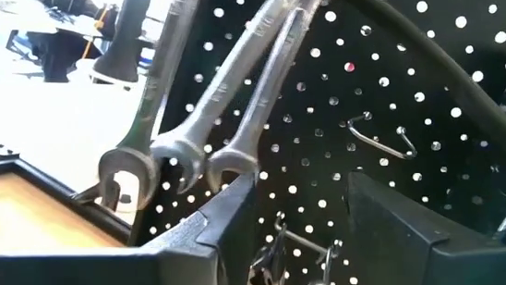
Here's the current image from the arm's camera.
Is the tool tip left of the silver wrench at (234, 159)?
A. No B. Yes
A. No
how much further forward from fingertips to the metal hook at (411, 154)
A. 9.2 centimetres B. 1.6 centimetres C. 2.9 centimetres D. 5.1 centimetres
A. 9.2 centimetres
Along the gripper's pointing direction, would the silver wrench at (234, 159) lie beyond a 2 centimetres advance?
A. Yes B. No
A. Yes
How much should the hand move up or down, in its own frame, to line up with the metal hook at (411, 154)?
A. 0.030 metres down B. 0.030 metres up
A. 0.030 metres down
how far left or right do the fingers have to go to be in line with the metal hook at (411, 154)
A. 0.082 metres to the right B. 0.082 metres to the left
A. 0.082 metres to the right
